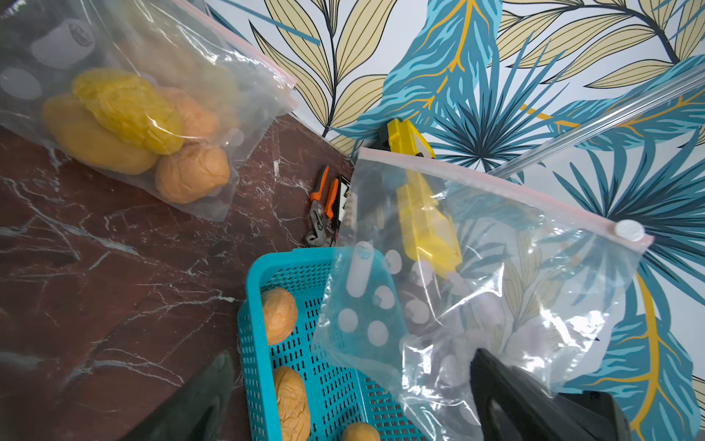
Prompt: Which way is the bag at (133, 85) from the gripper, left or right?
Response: left

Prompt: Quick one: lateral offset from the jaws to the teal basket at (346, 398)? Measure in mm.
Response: left: 8

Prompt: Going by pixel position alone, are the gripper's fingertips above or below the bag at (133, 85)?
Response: Below.

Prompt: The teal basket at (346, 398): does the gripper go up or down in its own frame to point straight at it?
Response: down

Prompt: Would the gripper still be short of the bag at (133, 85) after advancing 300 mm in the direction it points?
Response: No.

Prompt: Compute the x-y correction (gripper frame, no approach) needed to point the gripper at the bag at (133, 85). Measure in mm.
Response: left: 203 / up: 89

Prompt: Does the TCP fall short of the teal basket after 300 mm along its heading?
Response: No.

